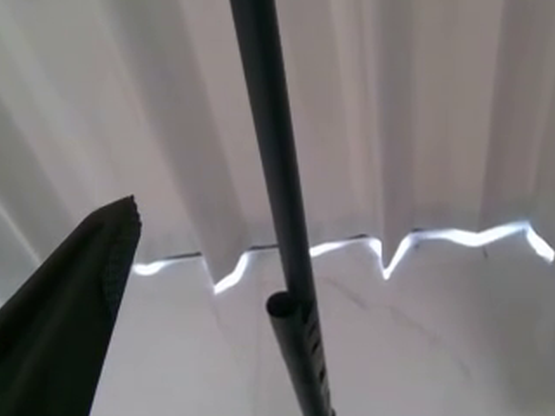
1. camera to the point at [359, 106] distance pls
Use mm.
1092 millimetres
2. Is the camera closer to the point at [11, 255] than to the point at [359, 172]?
no
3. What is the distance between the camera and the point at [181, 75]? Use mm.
1080 millimetres
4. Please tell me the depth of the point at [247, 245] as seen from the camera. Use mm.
1412 millimetres
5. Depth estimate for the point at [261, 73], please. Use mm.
198 millimetres
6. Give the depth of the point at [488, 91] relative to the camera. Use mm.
1072 millimetres
